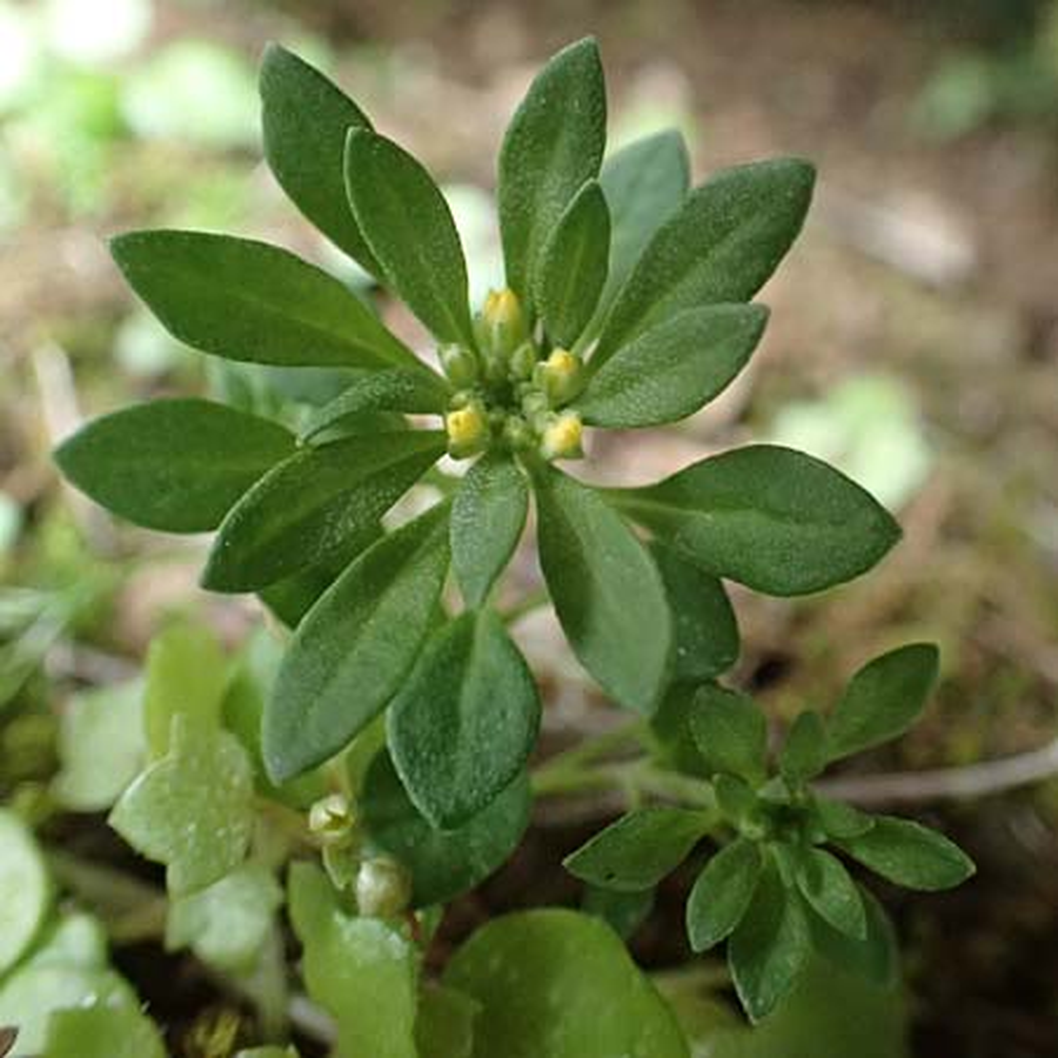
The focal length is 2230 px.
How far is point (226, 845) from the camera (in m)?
0.10
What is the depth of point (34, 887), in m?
0.10
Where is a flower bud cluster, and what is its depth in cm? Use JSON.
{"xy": [511, 389], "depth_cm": 9.4}
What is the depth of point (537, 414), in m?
0.09
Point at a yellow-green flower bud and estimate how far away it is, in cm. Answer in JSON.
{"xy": [382, 887], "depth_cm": 9.3}
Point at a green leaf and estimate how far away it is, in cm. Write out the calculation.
Location: (252, 302)
Opposite edges: (111, 250), (417, 360)
Size in the image = sqrt((417 - 111)^2 + (360 - 250)^2) = 325 px
Physical size: about 1.3 cm
Distance from the camera = focal length * physical size / size in the image = 2230 * 1.3 / 325 = 8.9 cm
